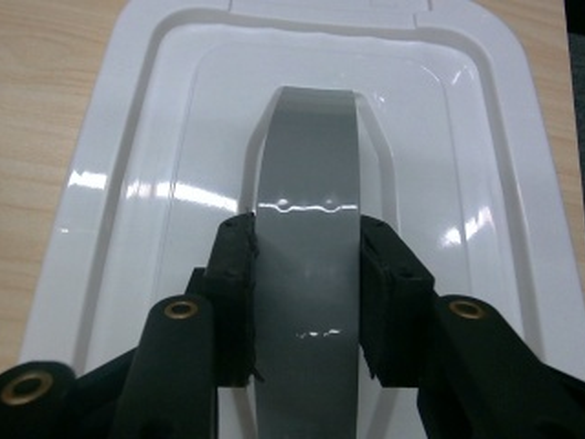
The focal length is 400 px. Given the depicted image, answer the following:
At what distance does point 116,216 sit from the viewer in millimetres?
141

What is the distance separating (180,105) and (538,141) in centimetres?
14.3

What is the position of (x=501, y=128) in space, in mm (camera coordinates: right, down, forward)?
(83, -36, 164)

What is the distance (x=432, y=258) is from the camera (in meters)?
0.141

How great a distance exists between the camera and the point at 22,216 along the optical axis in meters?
0.137

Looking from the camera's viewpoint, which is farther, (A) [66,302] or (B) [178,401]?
(A) [66,302]

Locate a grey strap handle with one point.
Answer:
(309, 154)

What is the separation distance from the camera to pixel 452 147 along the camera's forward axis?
0.164 meters

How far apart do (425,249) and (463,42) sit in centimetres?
9.9

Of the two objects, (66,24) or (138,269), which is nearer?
(138,269)

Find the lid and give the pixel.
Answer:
(136, 183)

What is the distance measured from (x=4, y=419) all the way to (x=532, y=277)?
6.12 inches

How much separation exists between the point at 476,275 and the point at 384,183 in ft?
0.152

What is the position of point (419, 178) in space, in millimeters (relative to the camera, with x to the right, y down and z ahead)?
(49, -16, 158)

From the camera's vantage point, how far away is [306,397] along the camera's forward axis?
0.083 metres

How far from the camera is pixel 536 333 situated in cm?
14.1

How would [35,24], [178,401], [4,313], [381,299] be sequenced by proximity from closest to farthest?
[178,401] → [381,299] → [4,313] → [35,24]

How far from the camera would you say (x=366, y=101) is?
0.168 m

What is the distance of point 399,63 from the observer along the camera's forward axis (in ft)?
0.577
